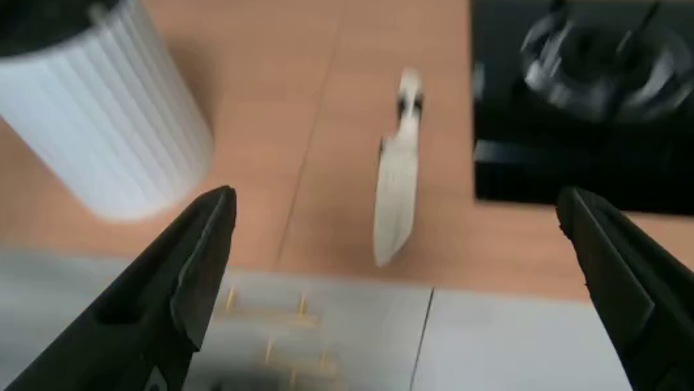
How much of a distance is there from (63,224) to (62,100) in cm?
14.8

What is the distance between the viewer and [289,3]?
24.61 inches

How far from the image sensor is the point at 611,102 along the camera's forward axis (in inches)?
19.04

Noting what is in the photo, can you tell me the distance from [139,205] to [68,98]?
0.413 ft

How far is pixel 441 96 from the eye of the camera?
0.495 meters

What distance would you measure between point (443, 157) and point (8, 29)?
39.0cm

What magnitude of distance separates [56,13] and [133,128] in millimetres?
103

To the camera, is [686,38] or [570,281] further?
[686,38]

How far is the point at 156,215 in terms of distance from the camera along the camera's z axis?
1.442 feet

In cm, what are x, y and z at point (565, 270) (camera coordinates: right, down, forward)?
(19.4, 6.6, 36.6)

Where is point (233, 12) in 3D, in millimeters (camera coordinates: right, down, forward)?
(-162, -262, 621)

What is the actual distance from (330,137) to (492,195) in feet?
0.601

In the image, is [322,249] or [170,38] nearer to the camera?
[322,249]

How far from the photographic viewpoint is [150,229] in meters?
0.422

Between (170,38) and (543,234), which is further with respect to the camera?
(170,38)

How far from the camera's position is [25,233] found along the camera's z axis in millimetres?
425

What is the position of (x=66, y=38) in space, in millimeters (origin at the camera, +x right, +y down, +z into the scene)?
(-215, -120, 336)

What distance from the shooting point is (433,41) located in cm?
55.2

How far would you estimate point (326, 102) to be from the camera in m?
0.500

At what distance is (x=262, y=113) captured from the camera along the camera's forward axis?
0.499 meters

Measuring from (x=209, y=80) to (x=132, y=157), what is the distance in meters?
0.177
